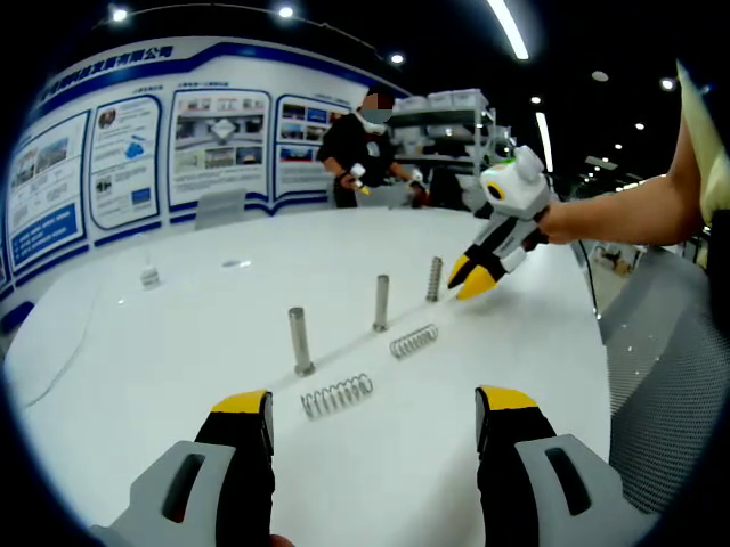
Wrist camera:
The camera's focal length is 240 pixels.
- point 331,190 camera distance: 257.3 centimetres
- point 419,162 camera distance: 250.2 centimetres
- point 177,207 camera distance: 146.1 centimetres
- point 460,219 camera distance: 115.2 centimetres
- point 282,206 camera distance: 221.4 centimetres
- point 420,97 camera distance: 208.9 centimetres
